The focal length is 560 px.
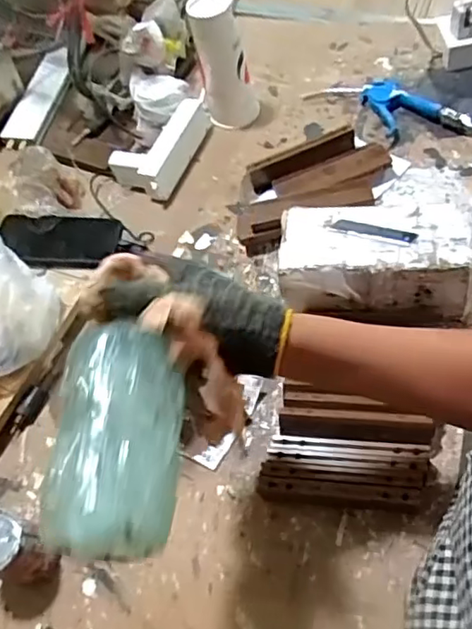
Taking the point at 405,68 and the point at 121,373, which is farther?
the point at 405,68

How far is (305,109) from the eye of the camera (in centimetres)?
100.5

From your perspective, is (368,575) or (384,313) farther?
(384,313)

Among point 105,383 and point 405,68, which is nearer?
point 105,383

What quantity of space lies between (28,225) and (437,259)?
0.59 m

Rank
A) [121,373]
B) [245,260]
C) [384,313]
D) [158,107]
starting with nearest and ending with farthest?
1. [121,373]
2. [384,313]
3. [245,260]
4. [158,107]

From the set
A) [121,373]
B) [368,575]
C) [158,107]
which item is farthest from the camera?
[158,107]

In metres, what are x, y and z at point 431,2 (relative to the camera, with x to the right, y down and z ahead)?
(0.627, -0.952, 1.840)

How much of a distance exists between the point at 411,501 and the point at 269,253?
411 millimetres

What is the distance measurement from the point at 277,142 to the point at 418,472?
61.3 cm

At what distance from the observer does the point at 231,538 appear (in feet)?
1.93

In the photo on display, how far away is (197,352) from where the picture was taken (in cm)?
39.0

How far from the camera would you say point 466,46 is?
37.50 inches

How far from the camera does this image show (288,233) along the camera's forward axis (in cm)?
69.2

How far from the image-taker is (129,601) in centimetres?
58.1

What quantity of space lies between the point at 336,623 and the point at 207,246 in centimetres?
54.5

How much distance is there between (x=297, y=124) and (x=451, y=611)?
32.23 inches

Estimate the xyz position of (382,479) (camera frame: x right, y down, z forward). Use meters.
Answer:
(0.156, 0.174, 0.557)

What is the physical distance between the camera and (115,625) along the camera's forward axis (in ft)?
1.87

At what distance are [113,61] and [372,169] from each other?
1.780ft

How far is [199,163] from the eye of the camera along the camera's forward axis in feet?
3.18

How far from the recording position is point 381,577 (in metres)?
0.53

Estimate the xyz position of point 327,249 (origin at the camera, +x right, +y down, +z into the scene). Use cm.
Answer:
(11.0, -7.1, 65.8)
